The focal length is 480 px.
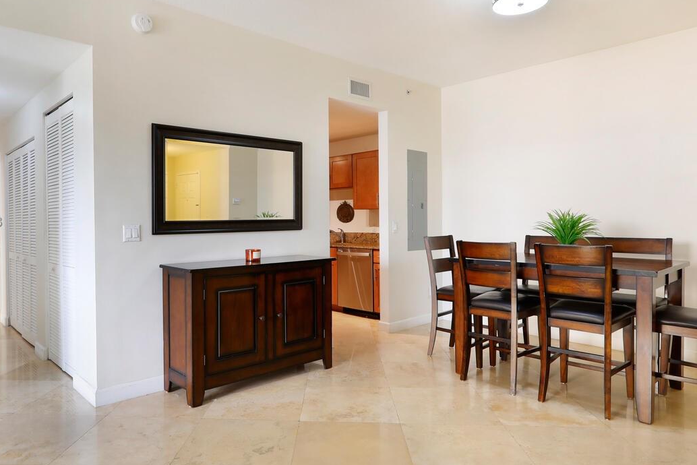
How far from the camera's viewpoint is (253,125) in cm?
367

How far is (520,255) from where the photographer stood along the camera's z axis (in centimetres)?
486

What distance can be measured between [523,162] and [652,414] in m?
2.68

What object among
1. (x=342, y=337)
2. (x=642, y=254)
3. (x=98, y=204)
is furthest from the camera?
(x=342, y=337)

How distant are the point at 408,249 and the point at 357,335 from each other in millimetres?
1071

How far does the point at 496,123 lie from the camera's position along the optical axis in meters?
5.17

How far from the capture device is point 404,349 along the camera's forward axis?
4.31 meters

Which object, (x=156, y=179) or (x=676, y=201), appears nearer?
(x=156, y=179)

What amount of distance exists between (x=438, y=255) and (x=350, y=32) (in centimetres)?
264

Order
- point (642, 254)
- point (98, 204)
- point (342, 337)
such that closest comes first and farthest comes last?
point (98, 204), point (642, 254), point (342, 337)

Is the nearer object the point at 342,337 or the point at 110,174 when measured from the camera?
the point at 110,174

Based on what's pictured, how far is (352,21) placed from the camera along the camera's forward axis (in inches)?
141

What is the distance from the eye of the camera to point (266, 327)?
3279mm

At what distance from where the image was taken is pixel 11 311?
489 centimetres

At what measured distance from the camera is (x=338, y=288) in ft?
19.4

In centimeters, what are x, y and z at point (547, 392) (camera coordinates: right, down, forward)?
(130, 106, 331)

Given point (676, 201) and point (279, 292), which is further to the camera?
point (676, 201)

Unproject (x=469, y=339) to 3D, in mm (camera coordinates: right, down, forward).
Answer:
(853, 769, 3527)

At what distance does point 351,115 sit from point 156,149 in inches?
99.1

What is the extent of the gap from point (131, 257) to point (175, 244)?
0.31m

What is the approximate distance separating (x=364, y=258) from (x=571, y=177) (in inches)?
89.6

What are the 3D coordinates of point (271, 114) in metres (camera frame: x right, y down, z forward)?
(-0.63, -0.96, 3.79)

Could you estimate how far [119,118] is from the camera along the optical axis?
2.95m
